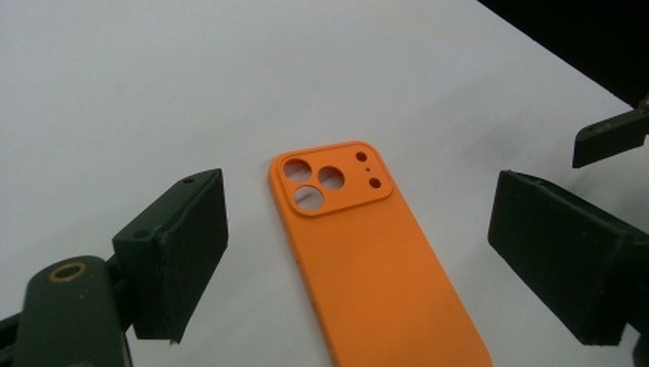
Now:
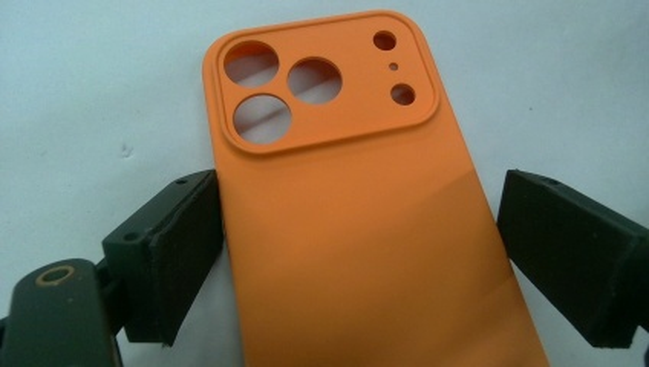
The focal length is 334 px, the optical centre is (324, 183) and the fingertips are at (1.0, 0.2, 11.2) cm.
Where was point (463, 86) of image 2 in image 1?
[400, 177]
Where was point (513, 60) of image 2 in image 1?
[423, 164]
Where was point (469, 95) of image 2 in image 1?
[404, 182]
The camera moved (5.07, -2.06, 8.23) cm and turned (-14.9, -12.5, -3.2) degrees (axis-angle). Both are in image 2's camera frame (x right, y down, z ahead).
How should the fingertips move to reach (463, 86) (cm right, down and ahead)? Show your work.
Match in image 1: (400, 177)
Lens distortion: small
With the camera's turn undone = (400, 177) rotated by (14.9, 12.5, 3.2) degrees = (490, 90)
Shift in x = 490 - 463 = 27 px
Pixels from centre = 490 - 324 = 166 px
Depth = (focal length * move right - pixels from centre * move ahead) / shift = (334 * 5.07 - 166 * 8.23) / 27 = (1693.38 - 1366.18) / 27 = 327.2 / 27 = 12.1 cm
Right of the camera = (x - centre x) * depth / focal length = (463 - 324) * 12.1 / 334 = 5.0 cm
Down from the camera = (y - centre y) * depth / focal length = (86 - 183) * 12.1 / 334 = -3.5 cm
From the fingertips = (right, down, depth) - fingertips = (5.0, -3.5, 12.1) - (1.0, 0.2, 11.2) = (4.0, -3.7, 0.9) cm
Between the fingers? no
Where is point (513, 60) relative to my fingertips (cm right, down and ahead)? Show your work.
Match in image 1: (423, 164)
Lens distortion: small, but the point shifts too little to triangulate reliably
Depth by eye ≈ 12.4 cm
Right of the camera = (x - centre x) * depth / focal length = (513 - 324) * 12.4 / 334 = 7.0 cm
Down from the camera = (y - centre y) * depth / focal length = (60 - 183) * 12.4 / 334 = -4.6 cm
From the fingertips = (right, down, depth) - fingertips = (7.0, -4.6, 12.4) - (1.0, 0.2, 11.2) = (6.0, -4.8, 1.2) cm
Between the fingers? no
